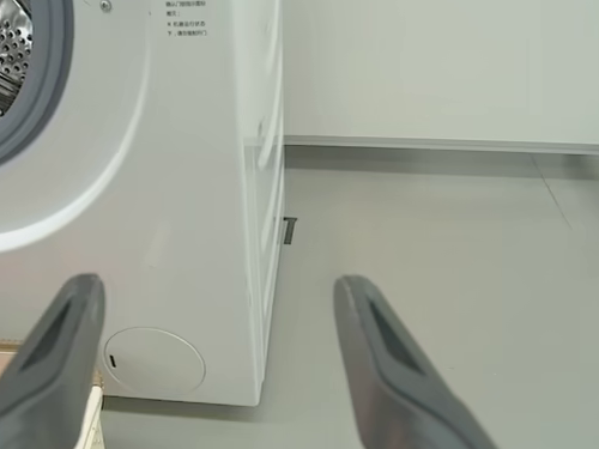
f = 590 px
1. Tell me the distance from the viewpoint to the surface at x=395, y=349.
8.6 centimeters.
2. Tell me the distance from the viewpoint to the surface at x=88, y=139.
45.7 centimeters.
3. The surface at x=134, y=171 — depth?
45.3 centimeters.
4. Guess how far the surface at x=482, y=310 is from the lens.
80.7 centimeters.
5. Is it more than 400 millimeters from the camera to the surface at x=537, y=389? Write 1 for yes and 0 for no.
1
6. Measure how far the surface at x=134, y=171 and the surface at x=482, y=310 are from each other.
52.5 centimeters.
